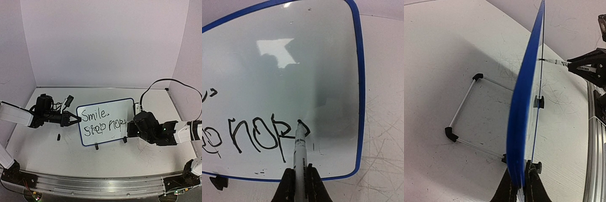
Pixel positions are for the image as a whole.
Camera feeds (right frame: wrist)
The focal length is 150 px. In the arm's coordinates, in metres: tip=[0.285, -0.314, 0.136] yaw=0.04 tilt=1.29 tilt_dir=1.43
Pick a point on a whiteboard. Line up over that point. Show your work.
Whiteboard: pixel (526, 88)
Where the gripper would land: (472, 188)
Gap right in the picture ≈ -0.034 m (as if seen from straight overhead; perspective puts the point's pixel right of the landing spot)
Gap up in the picture ≈ 0.009 m
Picture right, in the arm's axes = (cos(yaw), sin(yaw)) = (cos(0.04), sin(0.04)) = (0.999, 0.040)
Picture up, in the arm's axes = (-sin(yaw), cos(yaw)) = (-0.040, 0.999)
Move = gap right · picture right + gap up · picture up = -0.034 · (0.999, 0.040) + 0.009 · (-0.040, 0.999) = (-0.034, 0.008) m
New position = tip + move = (0.285, -0.314) + (-0.034, 0.008) = (0.251, -0.306) m
Length of the move = √((-0.034)² + 0.008²) = 0.035 m
Lined up before moving (within 0.02 m)? 0.035 ≥ 0.02, so no
